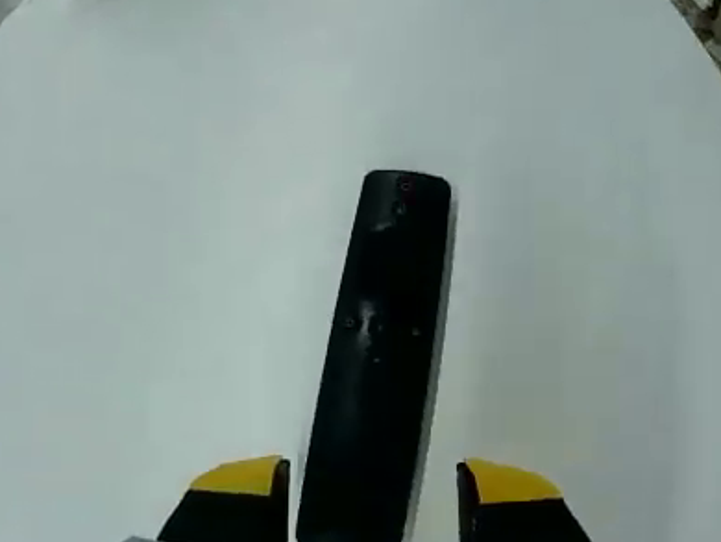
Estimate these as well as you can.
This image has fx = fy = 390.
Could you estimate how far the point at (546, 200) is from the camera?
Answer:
Estimated at 6.5 inches.
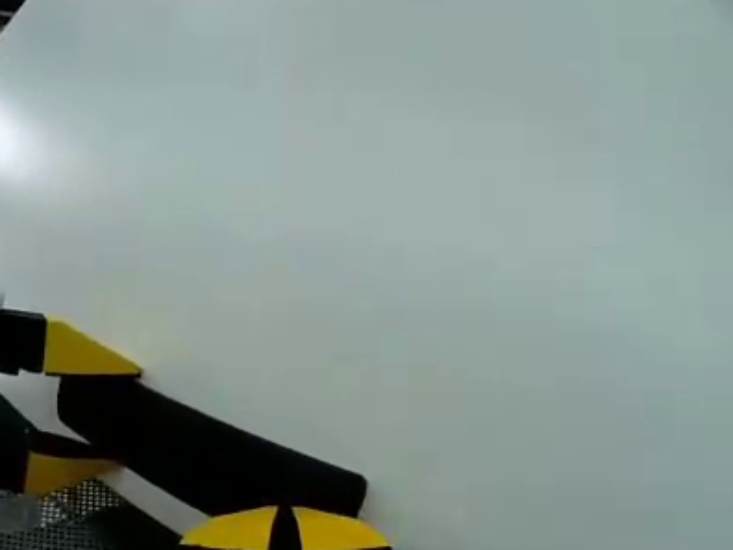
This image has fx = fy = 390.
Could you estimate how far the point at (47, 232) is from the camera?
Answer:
Estimated at 7.3 inches.
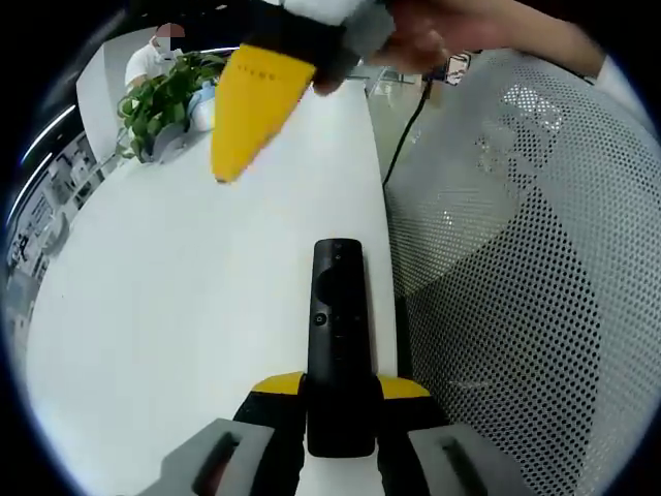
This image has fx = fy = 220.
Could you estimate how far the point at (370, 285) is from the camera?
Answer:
Estimated at 6.4 inches.
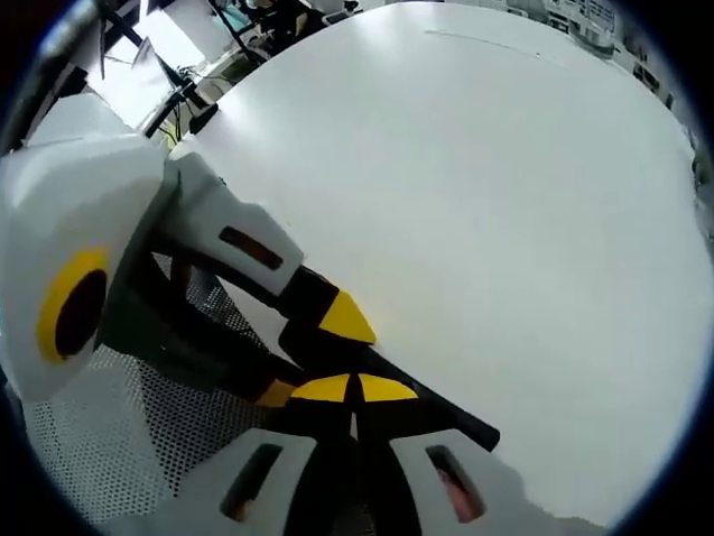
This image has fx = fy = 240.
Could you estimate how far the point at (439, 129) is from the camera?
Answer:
Estimated at 7.2 inches.
